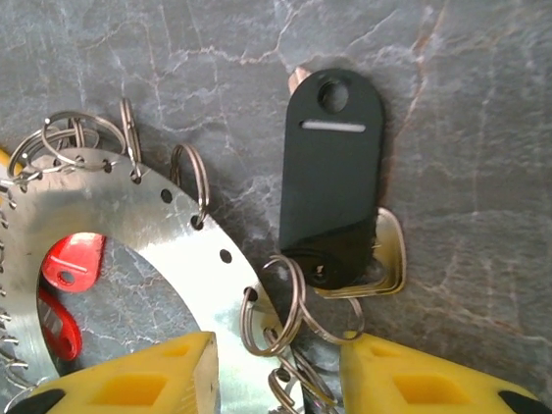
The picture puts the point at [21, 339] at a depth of 0.161 meters.
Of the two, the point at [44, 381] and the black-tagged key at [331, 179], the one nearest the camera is the black-tagged key at [331, 179].
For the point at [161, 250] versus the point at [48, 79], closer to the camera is the point at [161, 250].
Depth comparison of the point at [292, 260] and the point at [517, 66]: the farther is the point at [292, 260].
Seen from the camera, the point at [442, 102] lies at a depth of 0.073 meters.
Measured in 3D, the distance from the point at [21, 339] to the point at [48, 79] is 0.108 meters.
